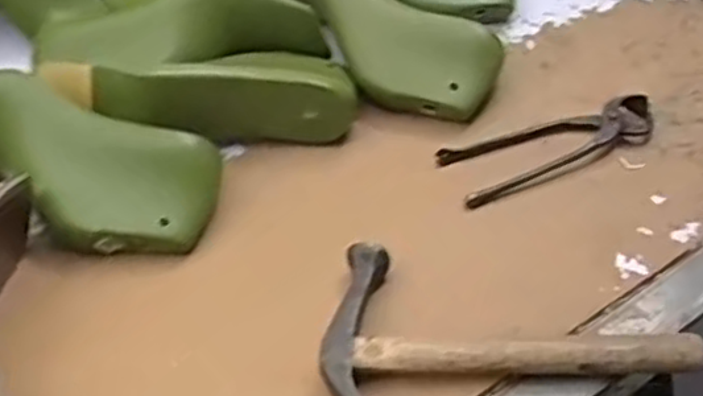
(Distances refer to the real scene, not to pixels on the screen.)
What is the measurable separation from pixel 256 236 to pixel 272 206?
1.16 inches

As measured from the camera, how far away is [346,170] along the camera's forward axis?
0.637m

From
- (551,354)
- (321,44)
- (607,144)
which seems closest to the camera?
(551,354)

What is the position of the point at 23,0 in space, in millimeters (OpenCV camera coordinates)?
(-269, -164, 749)

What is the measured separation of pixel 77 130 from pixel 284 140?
0.468 feet

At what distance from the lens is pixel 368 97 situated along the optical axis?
0.675 m

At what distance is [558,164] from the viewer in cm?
60.8

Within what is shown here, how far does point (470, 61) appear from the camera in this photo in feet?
2.125

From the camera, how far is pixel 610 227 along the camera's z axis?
0.566 m

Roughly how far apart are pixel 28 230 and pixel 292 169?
182 millimetres

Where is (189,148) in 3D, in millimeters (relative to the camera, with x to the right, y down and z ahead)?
(-109, -34, 603)

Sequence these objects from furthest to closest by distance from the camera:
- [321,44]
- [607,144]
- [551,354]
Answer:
[321,44] → [607,144] → [551,354]

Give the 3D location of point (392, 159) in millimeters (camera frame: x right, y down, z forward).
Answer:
(31, -29, 633)

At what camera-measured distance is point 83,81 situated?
61.9 cm

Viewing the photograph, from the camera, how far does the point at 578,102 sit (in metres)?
0.658

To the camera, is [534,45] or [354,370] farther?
[534,45]

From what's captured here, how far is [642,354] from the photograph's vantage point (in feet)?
1.565

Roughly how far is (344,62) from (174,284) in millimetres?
230

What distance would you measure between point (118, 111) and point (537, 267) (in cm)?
31.2

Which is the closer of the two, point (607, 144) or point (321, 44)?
point (607, 144)

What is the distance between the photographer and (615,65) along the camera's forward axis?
2.259 feet

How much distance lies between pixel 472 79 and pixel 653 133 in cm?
14.6

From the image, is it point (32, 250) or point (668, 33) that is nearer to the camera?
point (32, 250)
